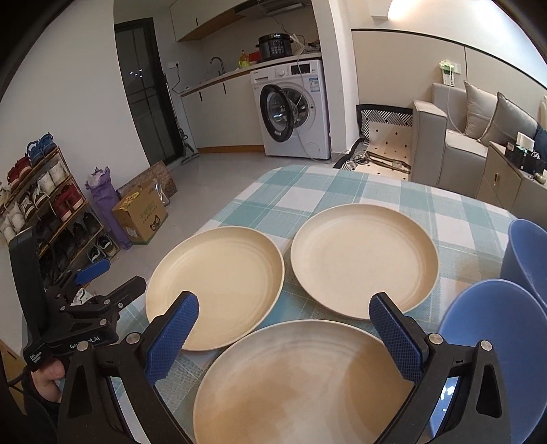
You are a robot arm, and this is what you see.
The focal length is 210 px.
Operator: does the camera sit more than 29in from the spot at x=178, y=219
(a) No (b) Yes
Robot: (b) Yes
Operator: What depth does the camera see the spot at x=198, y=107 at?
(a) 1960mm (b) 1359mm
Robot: (a) 1960mm
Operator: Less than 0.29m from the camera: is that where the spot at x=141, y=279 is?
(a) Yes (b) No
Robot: (a) Yes
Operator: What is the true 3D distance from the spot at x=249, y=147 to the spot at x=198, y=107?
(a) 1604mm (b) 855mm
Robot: (b) 855mm
